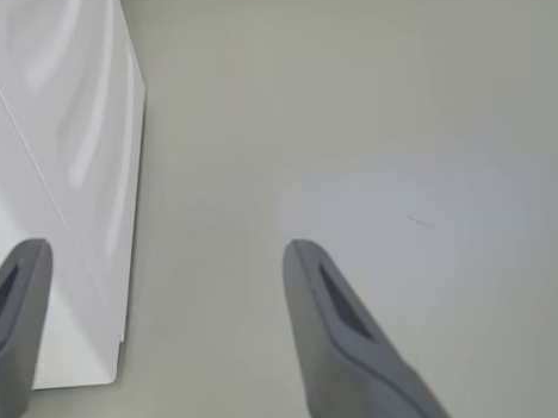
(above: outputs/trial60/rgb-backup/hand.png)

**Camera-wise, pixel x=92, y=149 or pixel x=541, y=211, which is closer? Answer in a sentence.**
Pixel x=92, y=149 is nearer the lens.

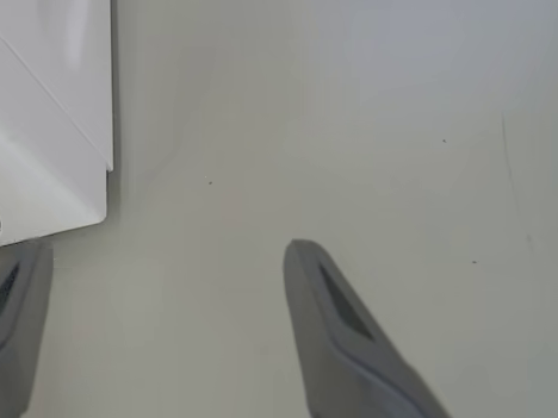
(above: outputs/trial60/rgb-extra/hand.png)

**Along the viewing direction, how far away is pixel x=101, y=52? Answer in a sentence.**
Its depth is about 0.399 m.

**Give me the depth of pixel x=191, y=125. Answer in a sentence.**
Pixel x=191, y=125 sits about 0.396 m away.

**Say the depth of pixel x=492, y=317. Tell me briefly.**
Looks like 0.306 m.

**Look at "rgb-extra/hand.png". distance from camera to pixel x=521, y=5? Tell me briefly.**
Roughly 0.377 m.

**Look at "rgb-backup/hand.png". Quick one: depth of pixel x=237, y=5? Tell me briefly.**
Roughly 0.860 m.

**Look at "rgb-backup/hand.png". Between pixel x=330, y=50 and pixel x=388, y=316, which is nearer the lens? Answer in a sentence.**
Pixel x=388, y=316 is closest.

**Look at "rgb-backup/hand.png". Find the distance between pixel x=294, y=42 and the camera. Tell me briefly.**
0.779 m from the camera.

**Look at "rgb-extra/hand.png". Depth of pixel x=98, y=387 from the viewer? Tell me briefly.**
Estimated at 0.332 m.

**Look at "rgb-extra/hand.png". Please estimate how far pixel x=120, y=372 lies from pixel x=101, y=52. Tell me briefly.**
Just about 0.220 m.

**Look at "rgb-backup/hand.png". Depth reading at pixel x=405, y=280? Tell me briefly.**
0.526 m, roughly.

